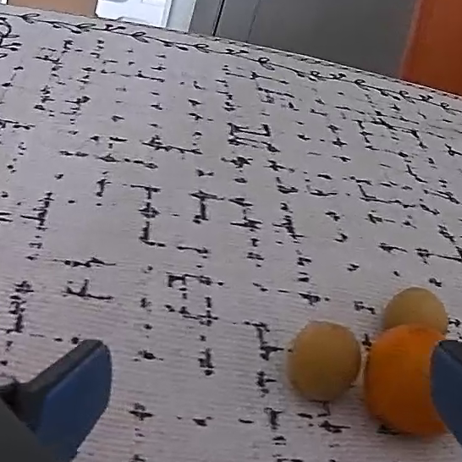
**In the horizontal range covered by the large orange at x=399, y=402 and the brownish-yellow round fruit at x=324, y=352, is the brownish-yellow round fruit at x=324, y=352 at the left or right end?**
left

**Suppose someone at the camera is told the large orange at x=399, y=402 is rightward of the brownish-yellow round fruit at x=324, y=352. Were they told the truth?**
yes

